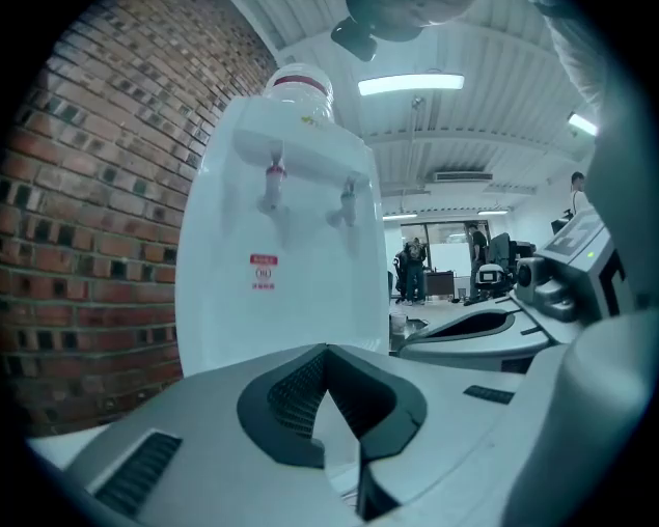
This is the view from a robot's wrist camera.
Work out how far the spot at 235,224 is from the camera's viewpoint. In mm, please. Number only. 169
Work out how far the spot at 395,125 is from the camera's viewpoint. In mm, please. Number only. 1819
Work out how far the spot at 381,364 is from the camera's viewpoint. In mm, please. Number only. 67
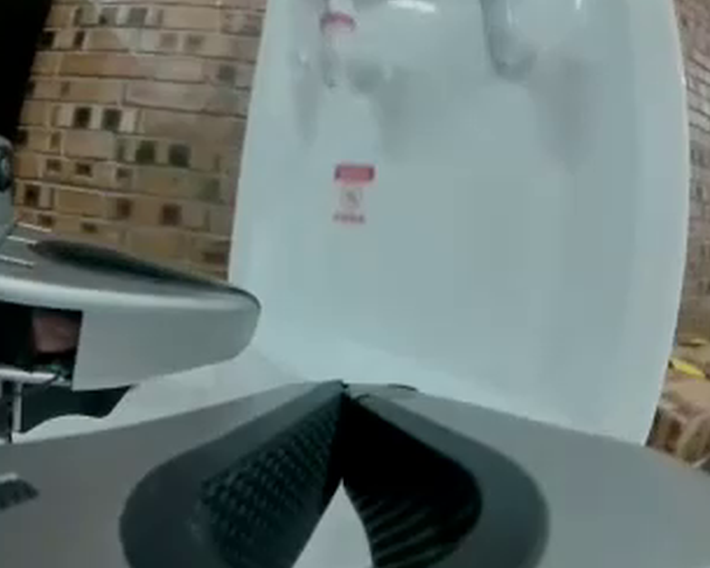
Work out how far the spot at 377,351 is from the camera's viewpoint. In mm, please. Number only. 251
Work out how far the spot at 248,185 is from the camera's viewpoint. In mm, please. Number only. 264
Work out how far the spot at 19,104 is from the camera's viewpoint. In mm, please. Number only. 520
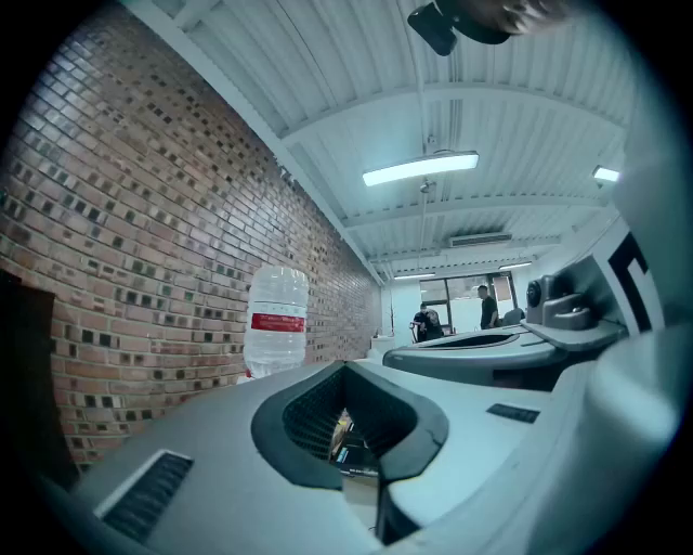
Work out how far the spot at 409,265 is from the camera's viewpoint. In mm, please. Number only. 4424
Work out how far the spot at 373,234 is from the camera's viewpoint. In mm, please. Number only. 3209
Work out how far the spot at 349,194 is from the camera's viewpoint. In mm, please. Number only. 2240
